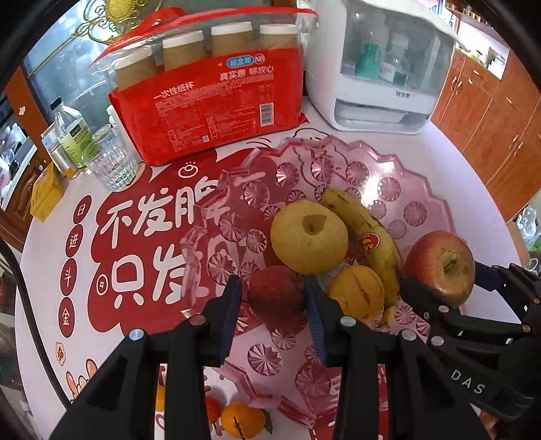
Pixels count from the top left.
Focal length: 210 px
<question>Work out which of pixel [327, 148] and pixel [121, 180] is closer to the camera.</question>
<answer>Pixel [327, 148]</answer>
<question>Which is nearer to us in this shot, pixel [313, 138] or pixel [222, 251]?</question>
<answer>Pixel [222, 251]</answer>
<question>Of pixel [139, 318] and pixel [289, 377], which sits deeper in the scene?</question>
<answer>Pixel [139, 318]</answer>
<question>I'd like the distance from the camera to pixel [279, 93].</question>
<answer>25.7 centimeters</answer>
